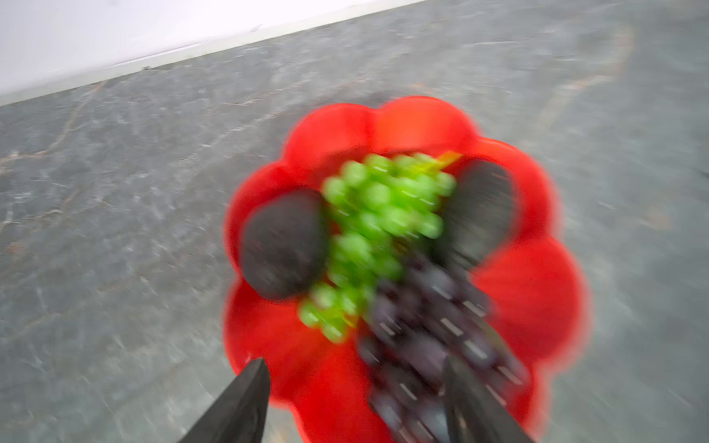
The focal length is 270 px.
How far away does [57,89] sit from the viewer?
285 millimetres

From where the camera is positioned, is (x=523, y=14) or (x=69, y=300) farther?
(x=523, y=14)

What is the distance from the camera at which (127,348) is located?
22.0 centimetres

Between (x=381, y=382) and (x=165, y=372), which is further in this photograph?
(x=165, y=372)

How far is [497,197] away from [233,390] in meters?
0.191

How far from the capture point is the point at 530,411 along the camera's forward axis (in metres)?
0.146

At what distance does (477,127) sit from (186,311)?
1.060 feet

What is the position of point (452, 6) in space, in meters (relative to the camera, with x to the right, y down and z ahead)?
(0.118, -0.244, 0.330)

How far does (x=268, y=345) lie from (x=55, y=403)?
0.604 feet

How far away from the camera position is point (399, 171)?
8.48 inches

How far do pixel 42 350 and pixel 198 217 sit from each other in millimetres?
157

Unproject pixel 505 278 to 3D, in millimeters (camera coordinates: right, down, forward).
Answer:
(108, 38, 198)

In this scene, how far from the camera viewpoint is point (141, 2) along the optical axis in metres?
0.274

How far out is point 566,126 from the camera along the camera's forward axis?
28.8 centimetres

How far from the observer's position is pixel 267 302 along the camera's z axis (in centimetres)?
20.4

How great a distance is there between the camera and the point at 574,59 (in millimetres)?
313

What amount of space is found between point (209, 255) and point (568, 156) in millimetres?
361

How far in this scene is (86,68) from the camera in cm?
29.3

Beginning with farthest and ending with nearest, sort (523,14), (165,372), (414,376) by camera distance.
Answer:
(523,14) → (165,372) → (414,376)

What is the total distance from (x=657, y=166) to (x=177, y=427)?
19.31 inches

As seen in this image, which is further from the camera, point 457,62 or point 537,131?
point 457,62

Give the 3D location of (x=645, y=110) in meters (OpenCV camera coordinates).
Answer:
(0.312, -0.112, 0.297)

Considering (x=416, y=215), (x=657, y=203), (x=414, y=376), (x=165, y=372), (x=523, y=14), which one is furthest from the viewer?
(x=523, y=14)
